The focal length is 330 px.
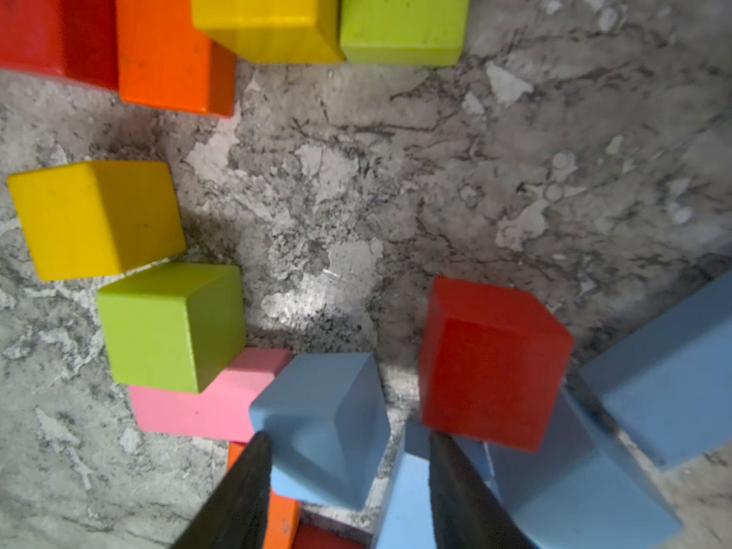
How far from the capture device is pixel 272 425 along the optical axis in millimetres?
90

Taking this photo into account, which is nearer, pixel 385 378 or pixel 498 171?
pixel 498 171

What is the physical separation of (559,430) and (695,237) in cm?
6.2

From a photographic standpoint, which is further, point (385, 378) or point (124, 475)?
point (124, 475)

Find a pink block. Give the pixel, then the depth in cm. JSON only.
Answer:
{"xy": [199, 410], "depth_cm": 11.7}

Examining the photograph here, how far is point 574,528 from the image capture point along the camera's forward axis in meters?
0.090

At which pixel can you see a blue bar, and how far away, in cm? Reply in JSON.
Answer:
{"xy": [719, 354], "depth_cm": 8.7}

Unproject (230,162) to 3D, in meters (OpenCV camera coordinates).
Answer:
(-0.046, -0.035, 0.107)

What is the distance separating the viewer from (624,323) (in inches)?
4.04

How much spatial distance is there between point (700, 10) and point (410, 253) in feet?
0.292

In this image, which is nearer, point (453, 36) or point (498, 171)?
point (453, 36)

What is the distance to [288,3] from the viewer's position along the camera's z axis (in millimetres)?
67

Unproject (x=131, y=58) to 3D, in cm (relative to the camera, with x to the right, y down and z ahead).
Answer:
(-6.6, -5.7, 8.8)

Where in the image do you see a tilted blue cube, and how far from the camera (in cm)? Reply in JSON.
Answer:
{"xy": [321, 415], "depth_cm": 8.6}

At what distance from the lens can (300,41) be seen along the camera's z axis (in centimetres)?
7.7

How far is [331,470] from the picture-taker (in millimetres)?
91

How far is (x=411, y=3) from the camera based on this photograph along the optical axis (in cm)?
7.5

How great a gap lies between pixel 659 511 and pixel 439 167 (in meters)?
0.099

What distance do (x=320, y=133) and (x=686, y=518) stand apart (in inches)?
6.62

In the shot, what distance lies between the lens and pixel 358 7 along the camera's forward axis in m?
0.077

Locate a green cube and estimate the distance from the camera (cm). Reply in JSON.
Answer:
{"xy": [169, 324], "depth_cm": 9.2}

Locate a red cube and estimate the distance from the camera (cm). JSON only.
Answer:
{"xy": [491, 366], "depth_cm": 8.1}
